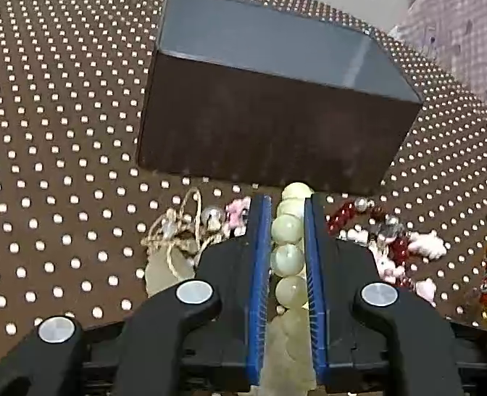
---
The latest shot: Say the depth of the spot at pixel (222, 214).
approx. 8.1 in
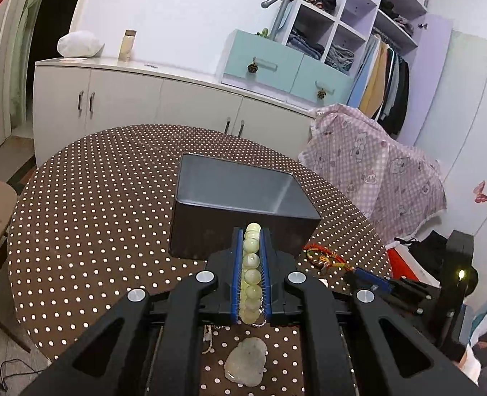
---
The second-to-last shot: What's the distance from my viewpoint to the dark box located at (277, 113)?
approx. 8.4 in
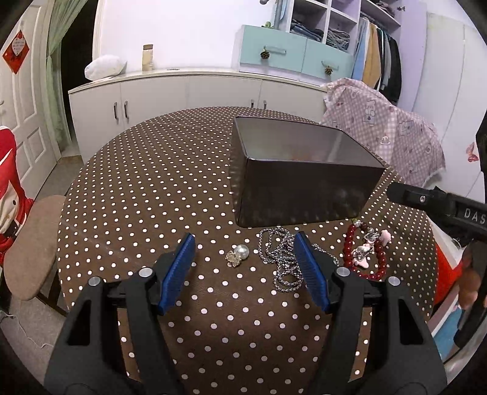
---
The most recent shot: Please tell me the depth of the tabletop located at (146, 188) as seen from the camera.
approx. 7.1 in
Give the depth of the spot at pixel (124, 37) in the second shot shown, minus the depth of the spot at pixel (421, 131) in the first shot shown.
21.8 in
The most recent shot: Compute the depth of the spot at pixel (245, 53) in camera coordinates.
approx. 32.4 in
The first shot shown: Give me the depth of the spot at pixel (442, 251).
approx. 9.2 in
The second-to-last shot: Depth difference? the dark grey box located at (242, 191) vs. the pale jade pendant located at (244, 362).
approx. 3.2 in
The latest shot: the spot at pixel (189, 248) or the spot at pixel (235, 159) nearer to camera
the spot at pixel (189, 248)
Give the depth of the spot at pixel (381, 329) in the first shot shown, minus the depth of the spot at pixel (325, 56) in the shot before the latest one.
-35.5 in
